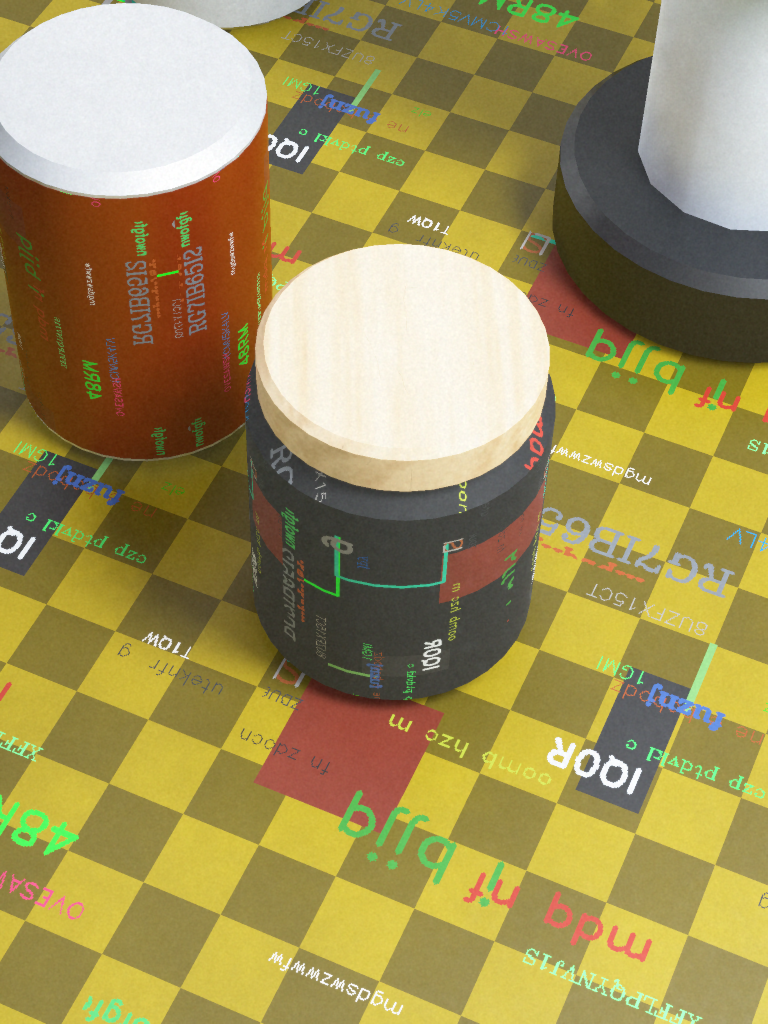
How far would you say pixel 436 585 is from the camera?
500mm

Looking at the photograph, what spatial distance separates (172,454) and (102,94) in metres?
0.110

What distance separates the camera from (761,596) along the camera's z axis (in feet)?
1.865

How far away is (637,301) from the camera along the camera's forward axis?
614 mm

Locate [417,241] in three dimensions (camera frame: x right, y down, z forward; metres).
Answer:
(0.011, -0.085, 0.652)

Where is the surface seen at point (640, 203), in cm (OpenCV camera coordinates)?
(7.6, -9.2, 61.4)

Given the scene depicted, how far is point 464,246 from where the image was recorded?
0.651 metres

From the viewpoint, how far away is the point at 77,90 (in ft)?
1.726

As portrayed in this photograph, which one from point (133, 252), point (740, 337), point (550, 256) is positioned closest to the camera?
point (133, 252)

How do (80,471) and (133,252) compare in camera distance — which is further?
(80,471)

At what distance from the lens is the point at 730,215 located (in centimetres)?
60.4

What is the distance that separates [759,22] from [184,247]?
0.166m

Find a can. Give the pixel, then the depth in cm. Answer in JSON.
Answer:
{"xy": [135, 226], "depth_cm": 51.7}

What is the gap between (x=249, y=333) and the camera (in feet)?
1.877

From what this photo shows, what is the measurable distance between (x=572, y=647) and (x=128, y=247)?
0.159m

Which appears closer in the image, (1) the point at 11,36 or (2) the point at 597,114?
(2) the point at 597,114

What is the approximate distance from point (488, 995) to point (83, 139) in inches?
9.13

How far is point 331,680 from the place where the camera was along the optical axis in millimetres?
537
